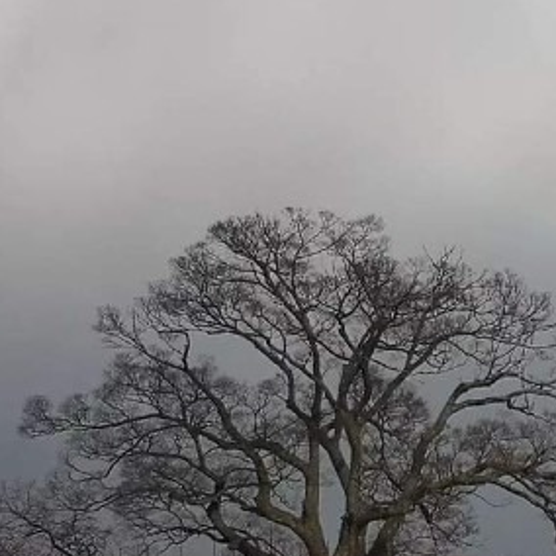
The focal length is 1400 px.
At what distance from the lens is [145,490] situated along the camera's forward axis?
187 feet

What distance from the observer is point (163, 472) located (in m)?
57.5

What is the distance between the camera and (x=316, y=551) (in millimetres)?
57121

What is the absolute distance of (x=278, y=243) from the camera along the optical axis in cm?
5597

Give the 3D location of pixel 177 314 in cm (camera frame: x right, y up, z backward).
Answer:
(-402, -146, -5703)

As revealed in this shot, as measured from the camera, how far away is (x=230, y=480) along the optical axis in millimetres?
57983

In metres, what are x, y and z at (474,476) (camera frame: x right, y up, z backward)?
(7.69, -7.77, -55.02)

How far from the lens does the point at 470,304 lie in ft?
182

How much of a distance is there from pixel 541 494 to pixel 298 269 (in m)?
13.0

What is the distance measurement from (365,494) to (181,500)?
8.36 meters

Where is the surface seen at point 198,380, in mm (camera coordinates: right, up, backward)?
(-3194, -4193, -58012)

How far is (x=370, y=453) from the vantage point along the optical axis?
6109cm

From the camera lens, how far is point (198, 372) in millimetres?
58275

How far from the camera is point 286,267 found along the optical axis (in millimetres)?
56297

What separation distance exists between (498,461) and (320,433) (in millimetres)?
7512
